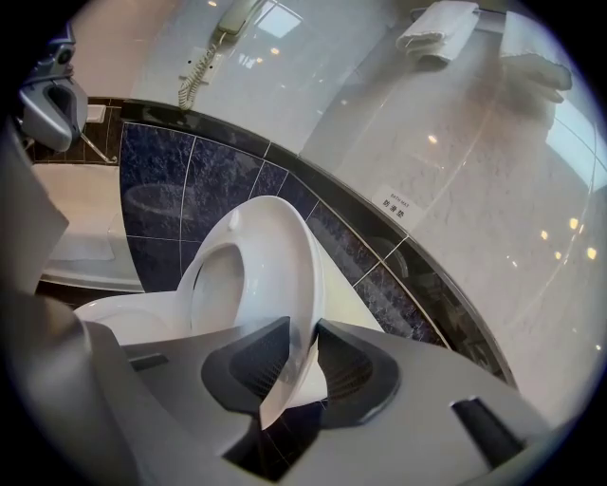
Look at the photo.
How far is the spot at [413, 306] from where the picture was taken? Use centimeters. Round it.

20 cm

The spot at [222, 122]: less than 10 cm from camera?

No

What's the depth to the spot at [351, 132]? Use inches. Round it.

12 in

